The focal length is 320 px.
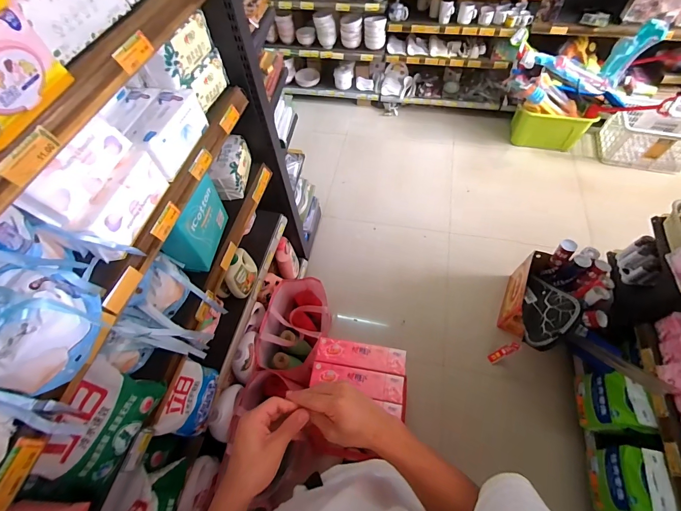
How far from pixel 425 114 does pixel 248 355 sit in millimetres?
2087

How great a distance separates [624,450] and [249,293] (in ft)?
4.42

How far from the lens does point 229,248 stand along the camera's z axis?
3.266 ft

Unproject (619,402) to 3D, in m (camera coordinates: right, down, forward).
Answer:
(0.962, 0.506, 1.107)

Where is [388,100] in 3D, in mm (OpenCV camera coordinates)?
(352, -1151, 2378)

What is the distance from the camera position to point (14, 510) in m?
0.59

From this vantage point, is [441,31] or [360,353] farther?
[441,31]

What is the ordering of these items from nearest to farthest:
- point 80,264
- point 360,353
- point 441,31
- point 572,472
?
point 80,264, point 360,353, point 572,472, point 441,31

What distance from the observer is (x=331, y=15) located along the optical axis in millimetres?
2048

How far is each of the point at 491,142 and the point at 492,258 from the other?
3.063 ft

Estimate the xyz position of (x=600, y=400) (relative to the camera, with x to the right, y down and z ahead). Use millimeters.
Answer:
(932, 519, 1152)

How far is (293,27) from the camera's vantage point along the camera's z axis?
2.16 m

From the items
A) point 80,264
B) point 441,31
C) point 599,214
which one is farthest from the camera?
point 441,31

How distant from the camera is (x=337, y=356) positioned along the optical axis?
943mm

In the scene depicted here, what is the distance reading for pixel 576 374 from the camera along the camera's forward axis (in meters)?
1.36

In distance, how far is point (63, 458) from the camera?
1.931 feet

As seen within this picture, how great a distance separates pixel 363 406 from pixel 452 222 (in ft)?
5.47

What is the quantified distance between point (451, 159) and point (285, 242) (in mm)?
1415

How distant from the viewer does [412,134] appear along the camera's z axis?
2395 mm

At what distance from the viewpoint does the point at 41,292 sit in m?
0.46

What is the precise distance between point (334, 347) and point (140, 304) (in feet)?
1.72

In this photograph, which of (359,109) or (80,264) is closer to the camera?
(80,264)

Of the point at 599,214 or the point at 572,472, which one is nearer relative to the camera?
the point at 572,472
